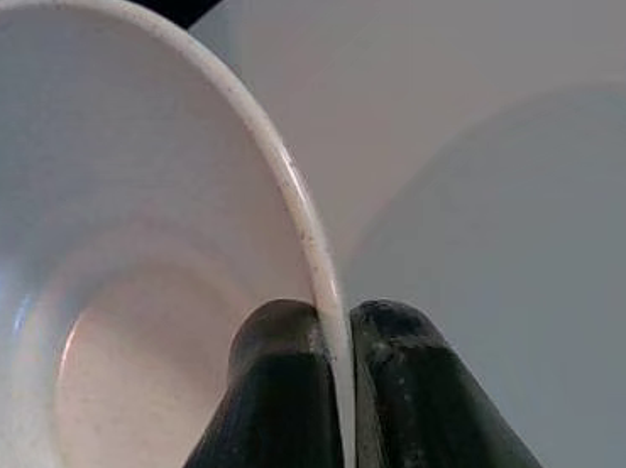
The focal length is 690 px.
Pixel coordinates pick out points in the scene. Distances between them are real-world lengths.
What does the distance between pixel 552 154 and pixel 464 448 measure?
24.5 cm

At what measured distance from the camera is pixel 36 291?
0.569 ft

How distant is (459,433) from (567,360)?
0.180 metres

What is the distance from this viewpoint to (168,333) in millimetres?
156

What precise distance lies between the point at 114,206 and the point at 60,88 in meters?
0.031

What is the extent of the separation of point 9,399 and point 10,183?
0.184ft

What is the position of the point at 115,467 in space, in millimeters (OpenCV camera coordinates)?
(-47, 55, 159)

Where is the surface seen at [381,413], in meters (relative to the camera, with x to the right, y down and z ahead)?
(0.007, 0.019, 0.072)

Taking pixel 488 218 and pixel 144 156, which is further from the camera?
pixel 488 218

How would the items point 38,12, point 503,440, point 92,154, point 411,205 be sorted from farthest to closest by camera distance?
point 411,205 > point 92,154 > point 38,12 > point 503,440

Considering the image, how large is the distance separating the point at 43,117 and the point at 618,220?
19.7 cm

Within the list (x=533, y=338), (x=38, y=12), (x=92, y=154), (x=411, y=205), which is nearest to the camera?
(x=38, y=12)

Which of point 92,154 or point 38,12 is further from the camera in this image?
point 92,154

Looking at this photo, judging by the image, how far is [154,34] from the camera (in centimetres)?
10.4

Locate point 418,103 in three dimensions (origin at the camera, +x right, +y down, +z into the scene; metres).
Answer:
(0.054, -0.067, 0.363)

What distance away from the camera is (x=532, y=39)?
33.8cm

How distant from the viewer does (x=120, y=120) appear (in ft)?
0.449

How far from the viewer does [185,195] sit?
0.142 m

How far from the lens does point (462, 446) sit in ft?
0.213

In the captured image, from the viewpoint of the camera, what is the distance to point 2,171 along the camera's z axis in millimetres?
159

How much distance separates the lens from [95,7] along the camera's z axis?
0.365 feet

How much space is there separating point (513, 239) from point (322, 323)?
204mm

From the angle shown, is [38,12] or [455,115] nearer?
[38,12]
